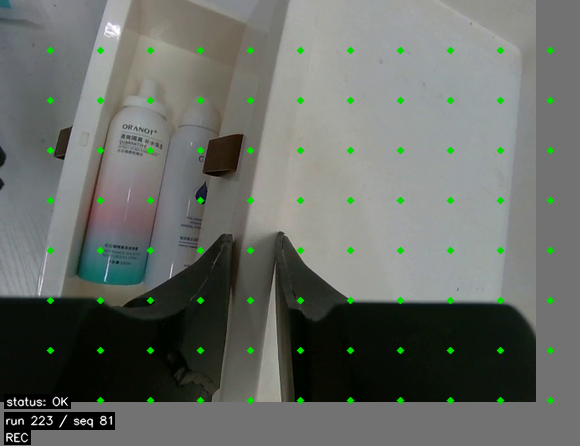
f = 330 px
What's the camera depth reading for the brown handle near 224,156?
Approximately 17.7 cm.
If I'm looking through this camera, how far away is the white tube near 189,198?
It's 24.6 cm away.
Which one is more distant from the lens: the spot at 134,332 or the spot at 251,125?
The spot at 251,125 is the more distant one.
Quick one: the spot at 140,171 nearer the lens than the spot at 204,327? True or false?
False.
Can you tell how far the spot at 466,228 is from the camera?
Roughly 19.2 cm.
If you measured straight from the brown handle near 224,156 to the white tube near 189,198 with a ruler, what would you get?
Approximately 8.0 cm.
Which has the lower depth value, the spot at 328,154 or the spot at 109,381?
The nearer one is the spot at 109,381.
